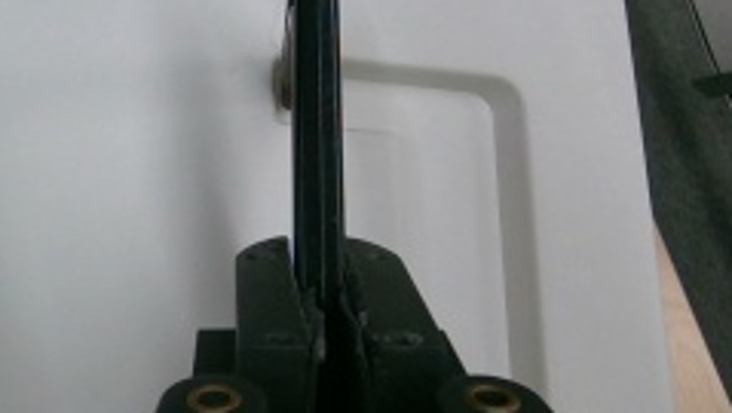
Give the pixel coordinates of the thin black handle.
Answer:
(313, 108)

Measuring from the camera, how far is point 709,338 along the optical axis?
127.4cm

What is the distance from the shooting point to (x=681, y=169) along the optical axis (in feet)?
4.487

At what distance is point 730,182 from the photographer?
1.407 meters

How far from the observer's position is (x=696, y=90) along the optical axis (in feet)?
4.763

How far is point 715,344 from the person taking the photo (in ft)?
4.190
